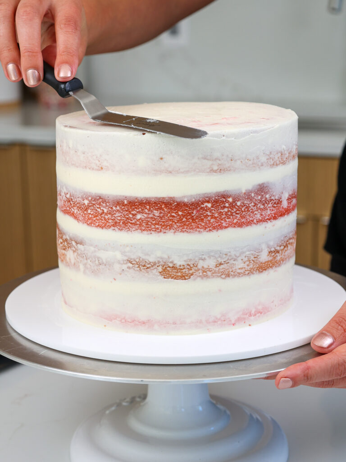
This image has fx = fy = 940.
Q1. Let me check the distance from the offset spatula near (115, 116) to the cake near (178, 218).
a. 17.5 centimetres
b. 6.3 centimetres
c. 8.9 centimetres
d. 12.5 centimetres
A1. c

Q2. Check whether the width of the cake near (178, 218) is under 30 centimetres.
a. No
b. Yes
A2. b

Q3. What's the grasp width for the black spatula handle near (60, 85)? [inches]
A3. 0.7 inches

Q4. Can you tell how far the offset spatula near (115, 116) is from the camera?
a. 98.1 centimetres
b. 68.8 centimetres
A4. b

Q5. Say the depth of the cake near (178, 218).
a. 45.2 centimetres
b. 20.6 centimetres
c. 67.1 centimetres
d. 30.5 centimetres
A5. c

